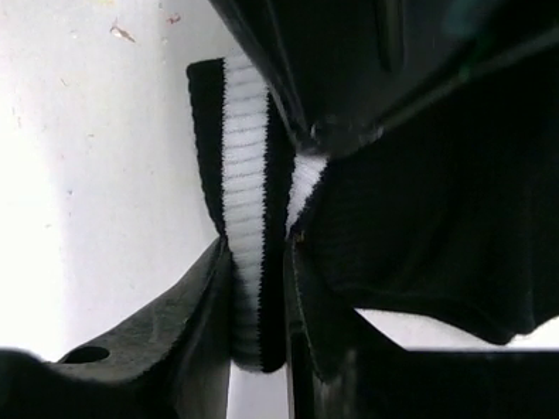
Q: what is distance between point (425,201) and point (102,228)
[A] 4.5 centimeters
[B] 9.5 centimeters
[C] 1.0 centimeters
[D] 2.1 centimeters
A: [B] 9.5 centimeters
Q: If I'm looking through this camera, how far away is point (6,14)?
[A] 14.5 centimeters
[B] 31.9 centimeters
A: [A] 14.5 centimeters
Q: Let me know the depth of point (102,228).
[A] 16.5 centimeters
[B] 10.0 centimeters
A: [A] 16.5 centimeters
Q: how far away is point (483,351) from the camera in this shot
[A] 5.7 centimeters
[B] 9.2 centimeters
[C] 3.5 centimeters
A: [C] 3.5 centimeters
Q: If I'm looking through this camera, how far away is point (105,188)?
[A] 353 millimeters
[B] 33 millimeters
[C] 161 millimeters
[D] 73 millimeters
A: [C] 161 millimeters
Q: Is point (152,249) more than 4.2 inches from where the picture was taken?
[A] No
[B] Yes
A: [B] Yes
